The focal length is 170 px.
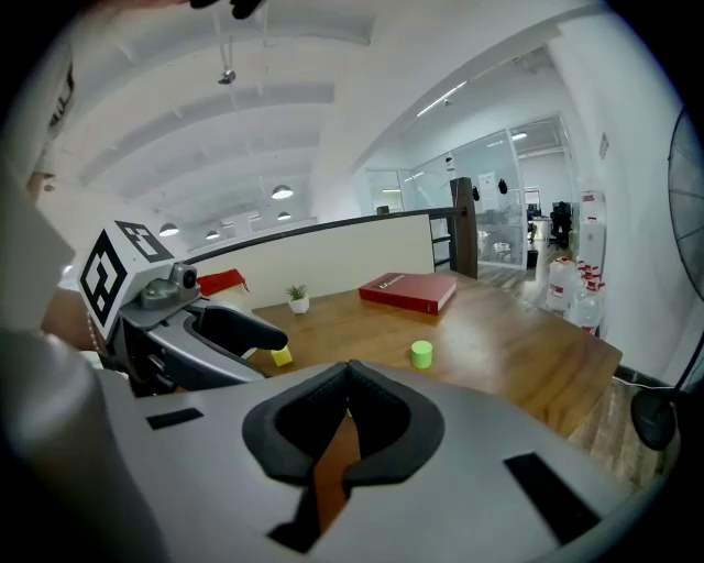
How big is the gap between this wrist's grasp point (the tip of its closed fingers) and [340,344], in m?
0.230

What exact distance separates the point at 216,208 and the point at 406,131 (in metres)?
5.903

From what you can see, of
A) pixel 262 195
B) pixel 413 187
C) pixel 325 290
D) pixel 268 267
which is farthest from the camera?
pixel 262 195

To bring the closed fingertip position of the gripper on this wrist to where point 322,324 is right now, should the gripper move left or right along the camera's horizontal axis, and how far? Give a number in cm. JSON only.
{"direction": "left", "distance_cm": 6.3}

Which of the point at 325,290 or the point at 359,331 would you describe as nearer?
the point at 359,331

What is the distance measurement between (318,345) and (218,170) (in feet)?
16.369

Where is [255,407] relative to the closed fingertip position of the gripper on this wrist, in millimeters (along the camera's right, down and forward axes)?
(-28, -5, -59)

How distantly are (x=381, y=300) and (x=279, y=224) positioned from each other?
19.430 ft

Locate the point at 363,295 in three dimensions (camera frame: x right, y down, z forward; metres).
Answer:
(0.042, 0.055, 0.513)

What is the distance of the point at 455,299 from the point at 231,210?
6.245 metres

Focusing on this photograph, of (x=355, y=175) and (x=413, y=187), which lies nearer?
(x=355, y=175)

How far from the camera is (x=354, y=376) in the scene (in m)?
0.094

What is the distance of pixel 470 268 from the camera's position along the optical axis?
134.7 centimetres

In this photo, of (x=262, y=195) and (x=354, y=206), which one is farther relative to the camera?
(x=262, y=195)

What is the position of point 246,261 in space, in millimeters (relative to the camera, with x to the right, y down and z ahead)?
(-446, -72, 649)

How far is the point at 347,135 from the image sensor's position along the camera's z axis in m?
2.356

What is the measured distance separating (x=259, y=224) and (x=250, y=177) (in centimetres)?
174.1

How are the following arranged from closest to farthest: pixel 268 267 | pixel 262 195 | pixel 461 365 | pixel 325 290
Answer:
pixel 461 365
pixel 268 267
pixel 325 290
pixel 262 195

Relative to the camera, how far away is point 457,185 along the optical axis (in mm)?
1189

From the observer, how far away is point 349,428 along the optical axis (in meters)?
0.155

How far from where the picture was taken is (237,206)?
4.541m

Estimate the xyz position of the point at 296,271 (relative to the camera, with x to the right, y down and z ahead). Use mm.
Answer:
(-245, -30, 735)

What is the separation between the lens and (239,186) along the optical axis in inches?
153.71

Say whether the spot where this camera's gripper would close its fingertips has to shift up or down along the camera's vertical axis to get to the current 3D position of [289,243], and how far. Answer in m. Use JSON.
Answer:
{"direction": "up", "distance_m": 0.206}

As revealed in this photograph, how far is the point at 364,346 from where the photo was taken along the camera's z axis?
0.301 meters

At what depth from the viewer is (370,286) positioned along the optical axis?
0.516 m
